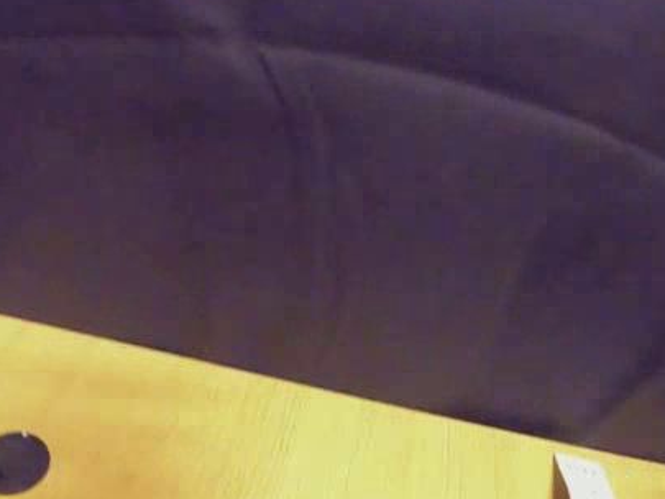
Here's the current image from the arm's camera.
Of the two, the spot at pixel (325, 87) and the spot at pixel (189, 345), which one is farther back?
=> spot at pixel (189, 345)
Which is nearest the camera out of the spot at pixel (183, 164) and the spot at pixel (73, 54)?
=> spot at pixel (73, 54)
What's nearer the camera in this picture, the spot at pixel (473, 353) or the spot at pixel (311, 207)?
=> spot at pixel (311, 207)
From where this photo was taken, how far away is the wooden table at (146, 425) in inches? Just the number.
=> 13.6
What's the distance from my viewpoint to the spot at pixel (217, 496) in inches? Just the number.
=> 11.9
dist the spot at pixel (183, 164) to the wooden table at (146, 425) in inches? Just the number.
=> 8.4
